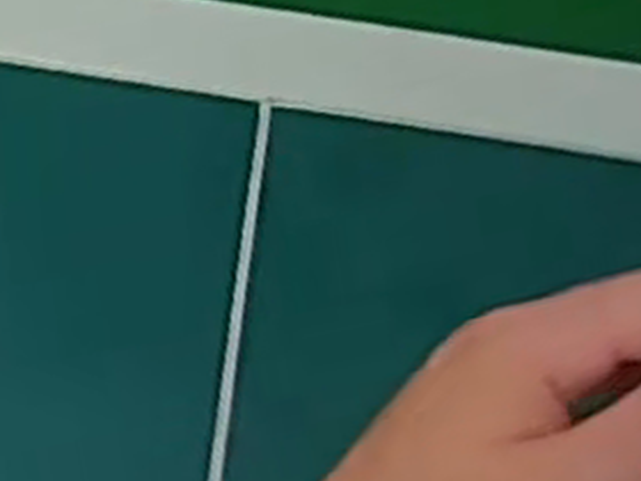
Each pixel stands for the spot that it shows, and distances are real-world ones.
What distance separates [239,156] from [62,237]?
70 millimetres

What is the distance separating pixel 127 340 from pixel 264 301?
0.06 metres

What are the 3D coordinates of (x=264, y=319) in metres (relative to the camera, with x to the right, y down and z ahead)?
(-0.021, 0.029, 0.636)

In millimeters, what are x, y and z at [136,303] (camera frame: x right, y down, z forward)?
(-64, 22, 593)

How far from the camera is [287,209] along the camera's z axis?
25.88 inches

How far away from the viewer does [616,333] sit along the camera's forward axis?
443 millimetres

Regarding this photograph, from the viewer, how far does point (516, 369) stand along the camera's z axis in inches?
17.18

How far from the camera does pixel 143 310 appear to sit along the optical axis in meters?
0.59

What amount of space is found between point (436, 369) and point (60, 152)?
224 mm

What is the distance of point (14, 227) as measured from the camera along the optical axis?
619 millimetres

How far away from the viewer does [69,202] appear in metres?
0.61

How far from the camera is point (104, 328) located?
598 millimetres

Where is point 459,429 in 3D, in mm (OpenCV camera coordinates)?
(34, 47, 435)

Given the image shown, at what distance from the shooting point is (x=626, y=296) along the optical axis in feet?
1.46

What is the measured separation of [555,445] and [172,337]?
0.19 meters

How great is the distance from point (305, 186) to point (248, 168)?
0.06m

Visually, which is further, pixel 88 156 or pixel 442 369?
pixel 88 156

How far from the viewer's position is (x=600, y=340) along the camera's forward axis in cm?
44.3

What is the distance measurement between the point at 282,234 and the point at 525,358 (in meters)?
0.23
